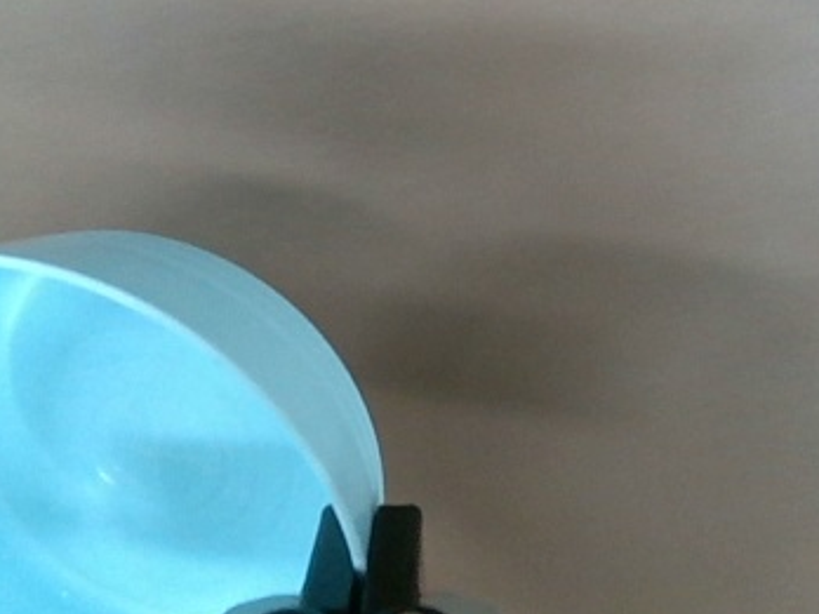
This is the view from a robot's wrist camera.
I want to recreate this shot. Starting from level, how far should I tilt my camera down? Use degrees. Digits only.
69

